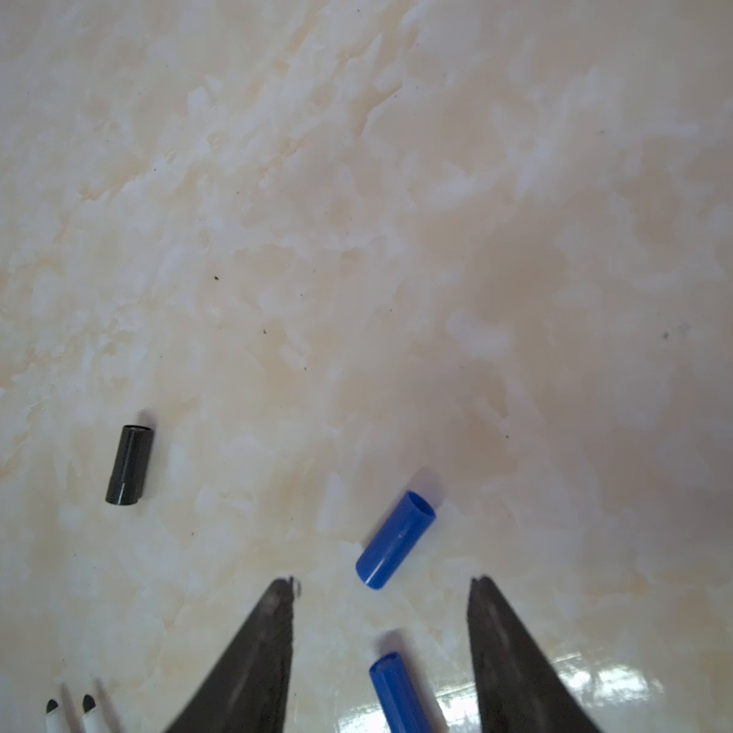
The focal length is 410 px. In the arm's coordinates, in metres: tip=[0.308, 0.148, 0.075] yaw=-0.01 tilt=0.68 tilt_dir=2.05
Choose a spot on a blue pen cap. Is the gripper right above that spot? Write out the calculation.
Blue pen cap: at (412, 515)
Spot straight below the gripper: (436, 530)
Offset right in the image ≈ -0.006 m
Offset up in the image ≈ 0.007 m
Image right, in the arm's axes = (cos(yaw), sin(yaw)) = (cos(-0.01), sin(-0.01)) = (1.000, -0.010)
Image up, in the arm's axes = (-sin(yaw), cos(yaw)) = (0.010, 1.000)
Move = offset right * image right + offset up * image up = -0.006 * (1.000, -0.010) + 0.007 * (0.010, 1.000) = (-0.006, 0.007) m
Target = tip + move = (0.308, 0.148) + (-0.006, 0.007) = (0.302, 0.155) m
Length of the move = sqrt((-0.006)^2 + 0.007^2) = 0.009 m
Lined up (within 0.02 m)? 0.009 < 0.02, so yes
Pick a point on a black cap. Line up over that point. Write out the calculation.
Black cap: at (132, 459)
Spot straight below the gripper: (436, 530)
Offset right in the image ≈ -0.145 m
Offset up in the image ≈ 0.022 m
Image right, in the arm's axes = (cos(yaw), sin(yaw)) = (cos(-0.01), sin(-0.01)) = (1.000, -0.010)
Image up, in the arm's axes = (-sin(yaw), cos(yaw)) = (0.010, 1.000)
Move = offset right * image right + offset up * image up = -0.145 * (1.000, -0.010) + 0.022 * (0.010, 1.000) = (-0.145, 0.023) m
Target = tip + move = (0.308, 0.148) + (-0.145, 0.023) = (0.163, 0.171) m
Length of the move = sqrt((-0.145)^2 + 0.023^2) = 0.147 m
Already lined up (within 0.02 m)? 0.147 >= 0.02, so no
